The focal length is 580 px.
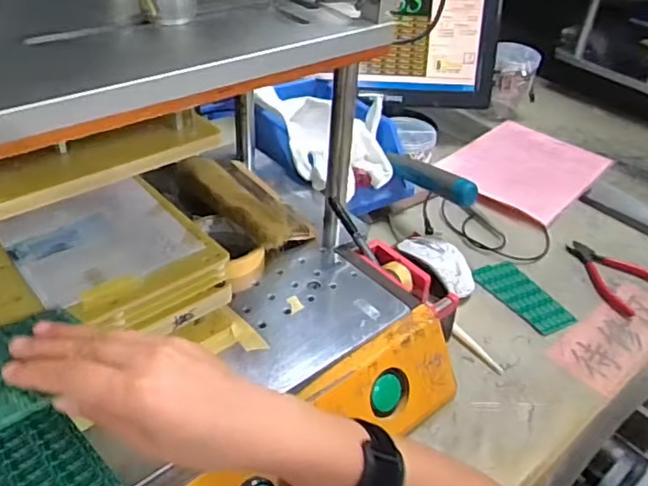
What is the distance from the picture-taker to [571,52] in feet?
4.032

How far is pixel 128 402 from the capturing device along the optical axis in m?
0.308

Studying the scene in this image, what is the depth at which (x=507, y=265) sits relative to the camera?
746mm

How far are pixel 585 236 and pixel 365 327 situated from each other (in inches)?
19.93

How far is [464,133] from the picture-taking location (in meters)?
1.193

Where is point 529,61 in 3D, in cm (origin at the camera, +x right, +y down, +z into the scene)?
(37.8, -33.4, 107.2)

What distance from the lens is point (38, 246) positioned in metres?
0.480

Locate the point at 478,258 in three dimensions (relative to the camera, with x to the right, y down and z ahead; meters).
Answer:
(0.206, 0.021, 0.771)

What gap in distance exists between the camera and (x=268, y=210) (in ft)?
2.057

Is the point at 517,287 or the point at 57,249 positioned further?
the point at 517,287

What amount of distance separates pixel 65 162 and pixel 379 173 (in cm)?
47.2

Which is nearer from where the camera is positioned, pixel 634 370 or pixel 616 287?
pixel 634 370

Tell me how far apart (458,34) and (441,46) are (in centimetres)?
3.3

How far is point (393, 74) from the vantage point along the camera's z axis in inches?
37.56

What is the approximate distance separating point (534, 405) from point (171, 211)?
412mm

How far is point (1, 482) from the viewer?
1.132 feet

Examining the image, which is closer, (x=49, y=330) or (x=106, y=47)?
(x=49, y=330)

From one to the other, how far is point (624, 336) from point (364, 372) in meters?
0.369

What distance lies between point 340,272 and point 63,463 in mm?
328

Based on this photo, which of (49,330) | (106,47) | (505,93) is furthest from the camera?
(505,93)

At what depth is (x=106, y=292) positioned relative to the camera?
44.3 centimetres

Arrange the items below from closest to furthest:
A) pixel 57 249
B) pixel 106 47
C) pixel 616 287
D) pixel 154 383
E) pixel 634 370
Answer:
1. pixel 154 383
2. pixel 106 47
3. pixel 57 249
4. pixel 634 370
5. pixel 616 287

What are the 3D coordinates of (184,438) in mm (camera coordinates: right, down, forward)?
(-75, 106, 316)
